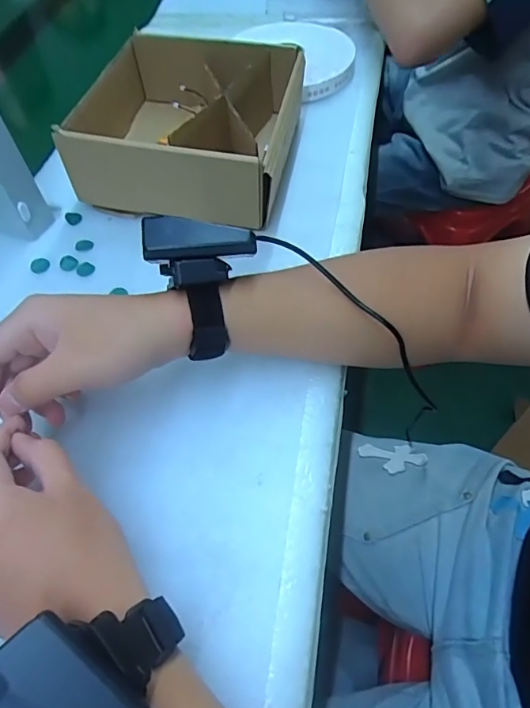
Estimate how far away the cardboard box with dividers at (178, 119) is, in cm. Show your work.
Edge pixels: (52, 129), (296, 129)
True span: about 24.0 cm
Apparent span = 296 - 52 = 244 px
Focal length: about 470 px
Depth = focal length * true span / apparent span = 470 * 24.0 / 244 = 46.2 cm
